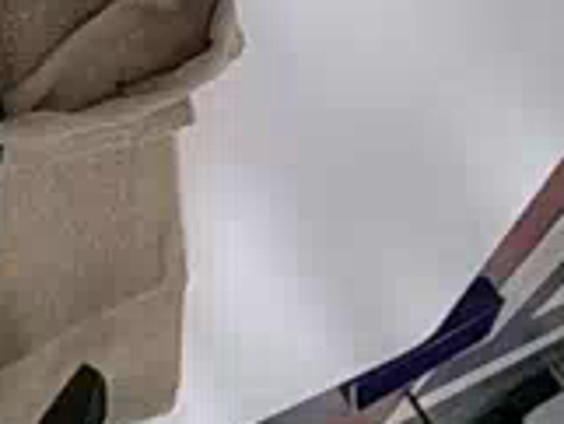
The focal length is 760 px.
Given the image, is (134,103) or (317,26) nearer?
(134,103)

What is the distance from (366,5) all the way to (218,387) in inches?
17.33

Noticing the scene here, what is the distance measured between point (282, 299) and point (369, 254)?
0.258ft

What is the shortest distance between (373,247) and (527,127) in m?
0.146

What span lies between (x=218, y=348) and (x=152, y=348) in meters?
0.136

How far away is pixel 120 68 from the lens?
10.41 inches

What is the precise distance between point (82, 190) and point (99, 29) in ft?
0.346

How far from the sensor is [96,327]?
427 mm

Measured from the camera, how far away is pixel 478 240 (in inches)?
28.50

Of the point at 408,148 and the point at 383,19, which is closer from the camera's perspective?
the point at 383,19

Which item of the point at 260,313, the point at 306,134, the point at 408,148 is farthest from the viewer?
the point at 260,313

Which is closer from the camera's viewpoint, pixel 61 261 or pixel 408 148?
pixel 61 261

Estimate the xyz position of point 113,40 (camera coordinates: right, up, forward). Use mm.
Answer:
(-58, 59, 256)

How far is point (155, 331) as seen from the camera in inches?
18.37

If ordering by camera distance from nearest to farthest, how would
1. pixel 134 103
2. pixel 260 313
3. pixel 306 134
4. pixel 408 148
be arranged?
pixel 134 103 → pixel 306 134 → pixel 408 148 → pixel 260 313

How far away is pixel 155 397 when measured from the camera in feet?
1.757

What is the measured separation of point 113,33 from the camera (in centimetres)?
25.4

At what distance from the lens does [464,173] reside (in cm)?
57.1

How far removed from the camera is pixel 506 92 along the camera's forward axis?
0.491 m

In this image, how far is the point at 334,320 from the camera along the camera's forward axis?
70.3 cm

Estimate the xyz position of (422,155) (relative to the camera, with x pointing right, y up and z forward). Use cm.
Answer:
(9.2, 3.8, 50.6)

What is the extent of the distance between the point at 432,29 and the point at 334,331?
15.75 inches

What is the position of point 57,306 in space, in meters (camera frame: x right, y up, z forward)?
(-0.115, -0.048, 0.391)
